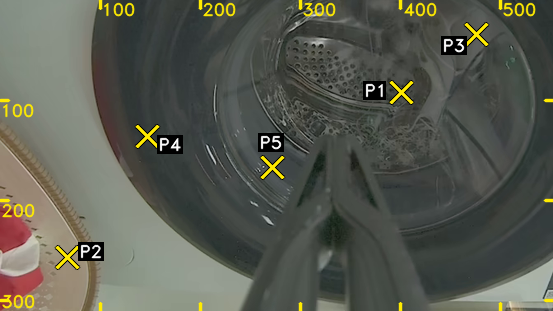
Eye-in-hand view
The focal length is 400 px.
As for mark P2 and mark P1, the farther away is mark P2.
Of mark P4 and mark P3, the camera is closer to mark P3.
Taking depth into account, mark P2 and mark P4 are 207 mm apart.
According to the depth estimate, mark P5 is 469 mm from the camera.
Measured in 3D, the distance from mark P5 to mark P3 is 259 mm.
